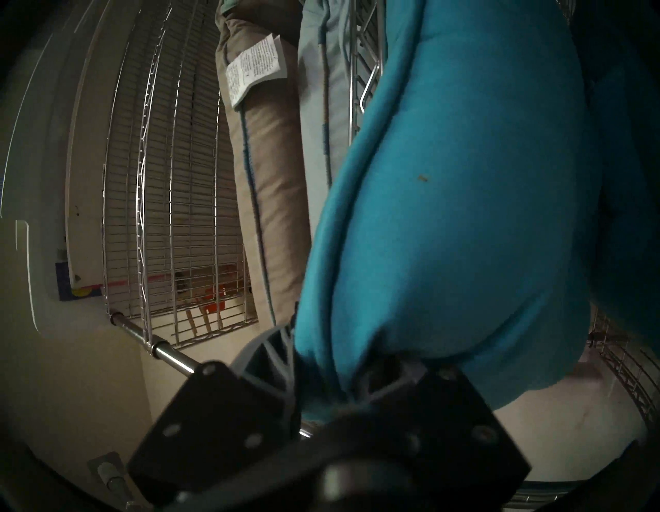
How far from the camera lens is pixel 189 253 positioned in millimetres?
697

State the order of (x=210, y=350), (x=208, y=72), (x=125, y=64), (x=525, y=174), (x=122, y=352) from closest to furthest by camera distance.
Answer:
(x=525, y=174), (x=125, y=64), (x=208, y=72), (x=210, y=350), (x=122, y=352)

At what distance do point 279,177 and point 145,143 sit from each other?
269 millimetres

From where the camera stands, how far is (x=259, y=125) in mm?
271

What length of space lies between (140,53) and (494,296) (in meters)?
0.85

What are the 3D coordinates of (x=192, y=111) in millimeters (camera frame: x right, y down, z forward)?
(-380, -397, 640)

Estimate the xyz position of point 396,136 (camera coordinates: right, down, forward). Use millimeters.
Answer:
(23, -40, 83)

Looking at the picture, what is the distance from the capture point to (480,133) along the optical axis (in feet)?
0.24

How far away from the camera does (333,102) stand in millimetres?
224

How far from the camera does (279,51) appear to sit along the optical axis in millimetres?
229

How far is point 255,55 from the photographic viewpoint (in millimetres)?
233

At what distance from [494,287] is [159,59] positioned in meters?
0.55

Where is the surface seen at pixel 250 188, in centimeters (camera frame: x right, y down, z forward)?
(-9.0, -7.6, 28.6)

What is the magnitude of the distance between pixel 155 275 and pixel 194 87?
1.765 ft

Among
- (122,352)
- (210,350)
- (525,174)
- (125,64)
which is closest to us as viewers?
(525,174)

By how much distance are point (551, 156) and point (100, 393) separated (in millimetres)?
2296

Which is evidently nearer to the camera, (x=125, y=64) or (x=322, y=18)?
(x=322, y=18)

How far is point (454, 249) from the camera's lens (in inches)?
3.08

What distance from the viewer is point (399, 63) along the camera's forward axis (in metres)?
0.08

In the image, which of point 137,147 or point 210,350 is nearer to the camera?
point 137,147

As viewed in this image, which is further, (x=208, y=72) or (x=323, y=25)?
(x=208, y=72)

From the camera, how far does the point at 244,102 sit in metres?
0.27
